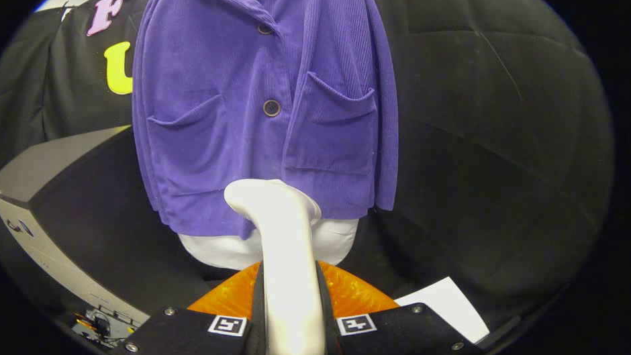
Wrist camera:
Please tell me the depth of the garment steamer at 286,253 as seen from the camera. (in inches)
4.8 inches
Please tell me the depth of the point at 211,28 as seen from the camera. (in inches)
8.4 inches
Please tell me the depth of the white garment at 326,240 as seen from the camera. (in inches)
15.2 inches
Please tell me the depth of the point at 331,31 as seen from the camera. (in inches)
9.3 inches
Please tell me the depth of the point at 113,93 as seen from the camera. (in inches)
23.3 inches
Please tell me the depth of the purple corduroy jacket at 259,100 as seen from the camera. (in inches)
10.3 inches
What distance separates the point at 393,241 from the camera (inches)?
36.5 inches
